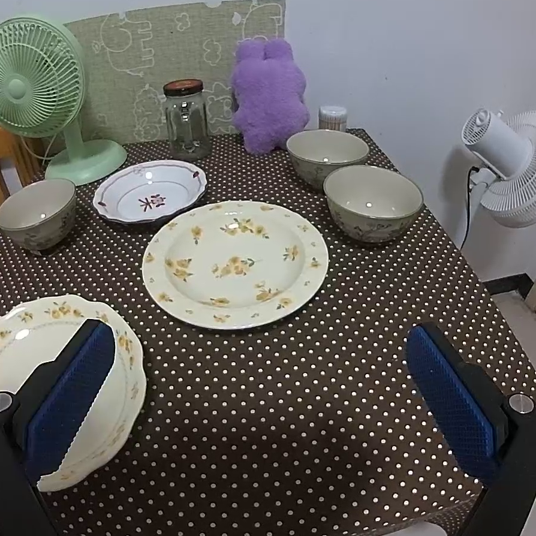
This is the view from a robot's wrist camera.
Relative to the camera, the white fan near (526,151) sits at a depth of 64.3 cm.
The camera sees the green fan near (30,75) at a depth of 45.2 cm.
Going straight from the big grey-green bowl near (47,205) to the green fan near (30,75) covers 20.3 cm.
